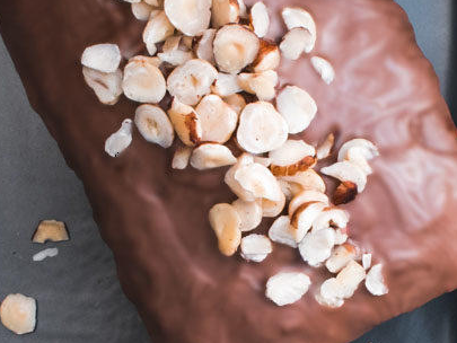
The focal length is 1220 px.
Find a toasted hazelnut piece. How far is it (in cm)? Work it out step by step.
Position in the image: (226, 227)
Opposite edges: (220, 203), (231, 254)
Size in the image = √((231 - 220)² + (254 - 203)²) = 52 px
Actual size ≈ 1.5 cm
Depth = focal length · actual size / size in the image = 1220 · 1.5 / 52 = 35.2 cm
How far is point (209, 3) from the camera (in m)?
0.353
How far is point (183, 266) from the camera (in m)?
0.360
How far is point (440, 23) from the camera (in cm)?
42.3
